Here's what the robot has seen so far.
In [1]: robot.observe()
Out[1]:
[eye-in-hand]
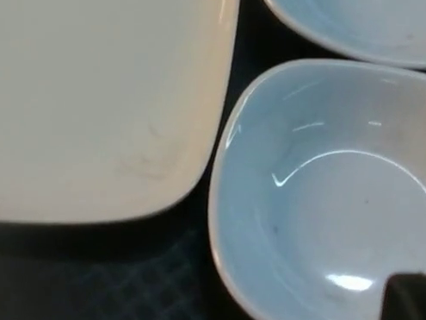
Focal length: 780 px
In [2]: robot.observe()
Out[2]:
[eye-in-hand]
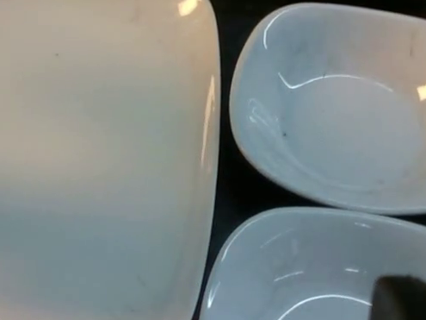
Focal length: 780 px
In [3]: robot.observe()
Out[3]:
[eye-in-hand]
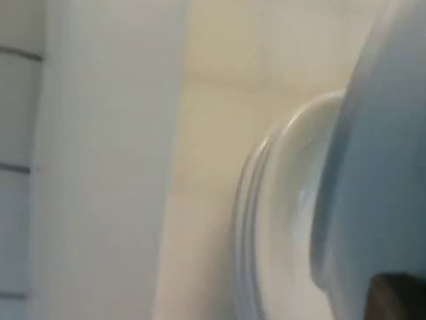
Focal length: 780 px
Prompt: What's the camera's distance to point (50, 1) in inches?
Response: The distance between the lens and point (50, 1) is 12.4 in.

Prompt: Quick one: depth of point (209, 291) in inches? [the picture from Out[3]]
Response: From the look of it, point (209, 291) is 11.9 in from the camera.

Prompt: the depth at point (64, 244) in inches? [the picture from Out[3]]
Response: The camera sees point (64, 244) at a depth of 11.3 in.

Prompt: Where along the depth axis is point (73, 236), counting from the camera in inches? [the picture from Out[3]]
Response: Along the camera's viewing axis, point (73, 236) is 11.4 in out.

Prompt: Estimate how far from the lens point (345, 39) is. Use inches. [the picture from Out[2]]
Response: Point (345, 39) lies at roughly 17.4 in from the camera.

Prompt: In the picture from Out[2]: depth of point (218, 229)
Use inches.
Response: Point (218, 229) is at a depth of 15.4 in.

